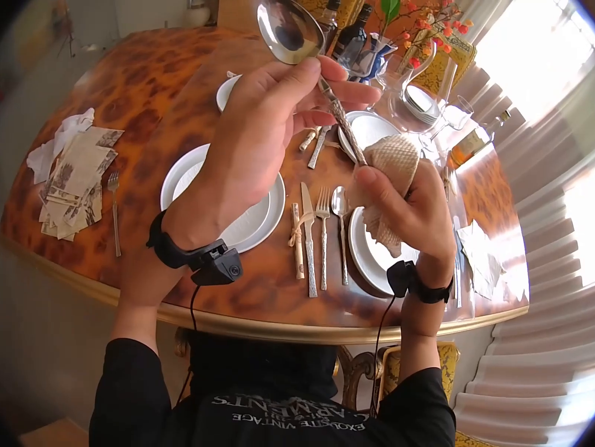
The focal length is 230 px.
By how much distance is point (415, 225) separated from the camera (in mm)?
180

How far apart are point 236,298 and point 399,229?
11.06 inches

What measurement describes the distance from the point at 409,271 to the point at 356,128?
0.383m

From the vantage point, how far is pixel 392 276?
28.7cm

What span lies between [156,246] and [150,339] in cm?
13.6

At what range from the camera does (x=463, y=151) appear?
0.617 metres

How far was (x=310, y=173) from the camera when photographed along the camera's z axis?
1.577 ft

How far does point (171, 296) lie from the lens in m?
0.335

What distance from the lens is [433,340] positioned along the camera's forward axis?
314 mm

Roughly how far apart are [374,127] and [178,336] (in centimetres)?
80.6

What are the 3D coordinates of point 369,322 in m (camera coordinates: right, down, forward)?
(0.141, 0.193, 0.403)

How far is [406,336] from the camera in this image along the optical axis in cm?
35.5

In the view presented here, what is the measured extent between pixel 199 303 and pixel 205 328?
48mm

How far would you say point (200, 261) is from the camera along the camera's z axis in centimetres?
20.8

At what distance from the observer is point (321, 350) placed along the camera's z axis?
1.826 feet

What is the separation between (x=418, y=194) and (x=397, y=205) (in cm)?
2.1

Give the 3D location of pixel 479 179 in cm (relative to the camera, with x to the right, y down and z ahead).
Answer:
(73.4, -17.8, 69.3)

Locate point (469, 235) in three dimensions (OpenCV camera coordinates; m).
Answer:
(0.514, 0.034, 0.544)
